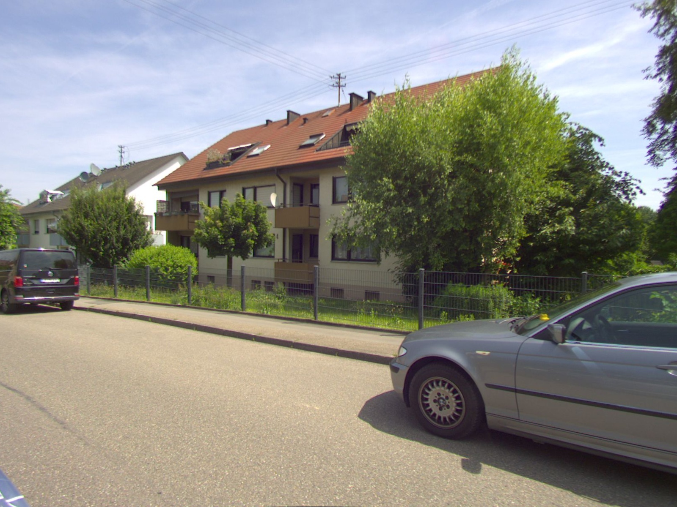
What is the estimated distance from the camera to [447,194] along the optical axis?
36.7ft

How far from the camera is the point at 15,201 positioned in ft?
126

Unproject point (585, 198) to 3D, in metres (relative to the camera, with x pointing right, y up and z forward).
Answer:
(6.87, 1.49, 12.16)

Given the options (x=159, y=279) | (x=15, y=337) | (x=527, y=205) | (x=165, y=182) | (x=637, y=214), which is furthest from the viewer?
(x=165, y=182)

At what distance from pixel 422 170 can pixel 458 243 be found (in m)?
2.60

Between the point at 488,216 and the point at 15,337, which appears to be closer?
the point at 15,337

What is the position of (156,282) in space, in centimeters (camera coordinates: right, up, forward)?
(-898, -139, 2037)

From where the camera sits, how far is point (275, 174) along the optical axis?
70.3 ft

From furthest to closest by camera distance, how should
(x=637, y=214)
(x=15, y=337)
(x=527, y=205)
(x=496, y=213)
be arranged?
(x=637, y=214) > (x=496, y=213) > (x=527, y=205) > (x=15, y=337)

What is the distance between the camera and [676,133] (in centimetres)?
1269

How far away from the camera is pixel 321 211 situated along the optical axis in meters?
20.4

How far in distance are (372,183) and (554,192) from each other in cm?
476

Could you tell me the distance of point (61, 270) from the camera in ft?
41.9

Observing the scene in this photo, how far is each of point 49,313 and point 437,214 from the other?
39.3ft

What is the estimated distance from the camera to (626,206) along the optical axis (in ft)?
36.9

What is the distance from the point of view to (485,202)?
12.0 meters

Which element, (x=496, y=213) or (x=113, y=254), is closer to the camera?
(x=496, y=213)

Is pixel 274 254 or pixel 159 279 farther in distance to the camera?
pixel 274 254

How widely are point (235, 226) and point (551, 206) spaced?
35.3 ft

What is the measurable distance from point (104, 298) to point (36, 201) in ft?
125

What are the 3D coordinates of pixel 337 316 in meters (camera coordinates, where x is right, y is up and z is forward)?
(-0.03, -1.59, 10.95)

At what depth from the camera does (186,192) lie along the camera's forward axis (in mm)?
28335

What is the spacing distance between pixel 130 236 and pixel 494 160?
19.4 meters
